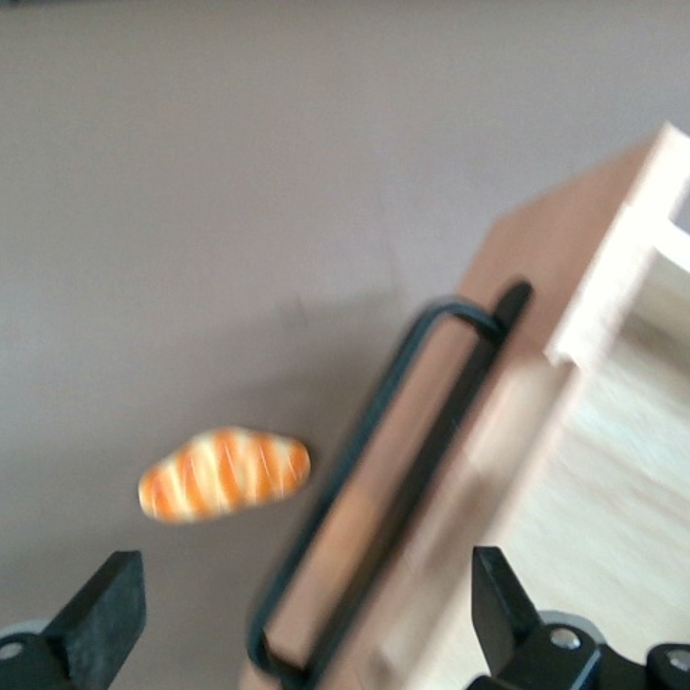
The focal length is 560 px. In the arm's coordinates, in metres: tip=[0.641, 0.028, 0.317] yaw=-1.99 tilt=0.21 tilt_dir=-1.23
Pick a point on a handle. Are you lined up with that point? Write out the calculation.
Handle: pixel (337, 485)
Where the gripper would land: (272, 410)
Gap right in the image: about 0.016 m
Gap up in the image: about 0.002 m
Image right, in the arm's axes = (cos(yaw), sin(yaw)) = (cos(-1.99), sin(-1.99)) = (-0.407, -0.913)
Image up, in the arm's axes = (-sin(yaw), cos(yaw)) = (0.913, -0.407)
Move = gap right * image right + gap up * image up = 0.016 * (-0.407, -0.913) + 0.002 * (0.913, -0.407) = (-0.005, -0.015) m
Goal = tip + move = (0.641, 0.028) + (-0.005, -0.015) = (0.636, 0.013) m
Distance to move = sqrt((-0.005)^2 + (-0.015)^2) = 0.016 m
Lined up (within 0.02 m)? 0.016 < 0.02, so yes
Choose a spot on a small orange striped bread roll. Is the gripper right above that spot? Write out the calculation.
Small orange striped bread roll: pixel (227, 473)
Where the gripper would land: (272, 410)
Gap right in the image: about -0.036 m
Gap up in the image: about -0.045 m
Image right, in the arm's axes = (cos(yaw), sin(yaw)) = (cos(-1.99), sin(-1.99)) = (-0.407, -0.913)
Image up, in the arm's axes = (-sin(yaw), cos(yaw)) = (0.913, -0.407)
Move = gap right * image right + gap up * image up = -0.036 * (-0.407, -0.913) + (-0.045) * (0.913, -0.407) = (-0.026, 0.051) m
Goal = tip + move = (0.641, 0.028) + (-0.026, 0.051) = (0.615, 0.079) m
Distance to move = sqrt((-0.026)^2 + 0.051^2) = 0.057 m
Lined up (within 0.02 m)? 0.057 >= 0.02, so no
